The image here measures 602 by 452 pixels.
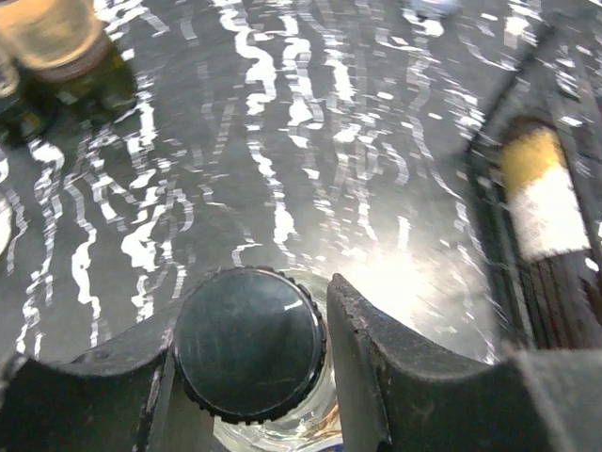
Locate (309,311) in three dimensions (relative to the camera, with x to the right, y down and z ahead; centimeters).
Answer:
(0.2, 1.9, 9.2)

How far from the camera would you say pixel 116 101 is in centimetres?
36.3

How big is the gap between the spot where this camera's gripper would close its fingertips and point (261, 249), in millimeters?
192

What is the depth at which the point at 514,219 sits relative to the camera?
0.301m

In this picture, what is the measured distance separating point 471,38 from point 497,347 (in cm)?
28.3

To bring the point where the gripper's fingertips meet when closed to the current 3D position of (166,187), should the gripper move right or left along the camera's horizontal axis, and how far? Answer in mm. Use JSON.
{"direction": "left", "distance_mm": 111}

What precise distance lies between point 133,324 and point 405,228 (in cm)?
23.7

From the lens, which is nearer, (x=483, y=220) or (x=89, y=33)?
(x=89, y=33)

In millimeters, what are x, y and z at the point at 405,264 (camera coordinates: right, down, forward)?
(84, 31, 330)

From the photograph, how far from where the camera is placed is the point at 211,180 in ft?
1.182

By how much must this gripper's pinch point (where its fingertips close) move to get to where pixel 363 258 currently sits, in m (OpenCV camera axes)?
(0.060, 0.007, 0.184)

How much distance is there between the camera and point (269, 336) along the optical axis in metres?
0.088

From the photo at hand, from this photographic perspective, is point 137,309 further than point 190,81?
No

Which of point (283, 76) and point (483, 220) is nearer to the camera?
point (483, 220)

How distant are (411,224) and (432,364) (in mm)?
282

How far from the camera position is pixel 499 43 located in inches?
15.38

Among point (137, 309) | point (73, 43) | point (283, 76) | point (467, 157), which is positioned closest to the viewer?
point (73, 43)

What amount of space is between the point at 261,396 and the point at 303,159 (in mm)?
294

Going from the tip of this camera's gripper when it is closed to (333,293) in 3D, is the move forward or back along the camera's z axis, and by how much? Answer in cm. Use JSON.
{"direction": "back", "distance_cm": 3.0}

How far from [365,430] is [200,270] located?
27.8 centimetres

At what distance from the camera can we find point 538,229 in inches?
10.90

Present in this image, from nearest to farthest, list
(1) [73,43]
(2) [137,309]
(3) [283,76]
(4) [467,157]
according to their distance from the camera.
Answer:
1. (1) [73,43]
2. (2) [137,309]
3. (4) [467,157]
4. (3) [283,76]

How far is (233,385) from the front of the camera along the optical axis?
0.274 feet

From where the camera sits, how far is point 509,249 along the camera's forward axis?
1.020 ft

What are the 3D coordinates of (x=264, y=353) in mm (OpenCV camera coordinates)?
(-8, 27, 86)

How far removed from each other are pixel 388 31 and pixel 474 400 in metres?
0.421

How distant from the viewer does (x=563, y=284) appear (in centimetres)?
26.5
